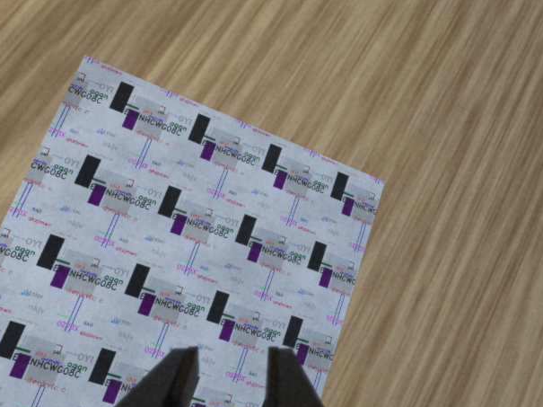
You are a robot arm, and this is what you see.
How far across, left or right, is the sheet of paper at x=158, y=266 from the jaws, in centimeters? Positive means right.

-6.4

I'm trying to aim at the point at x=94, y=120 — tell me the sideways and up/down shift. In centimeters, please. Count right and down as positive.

[-10.2, -4.4]

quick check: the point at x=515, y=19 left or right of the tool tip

right

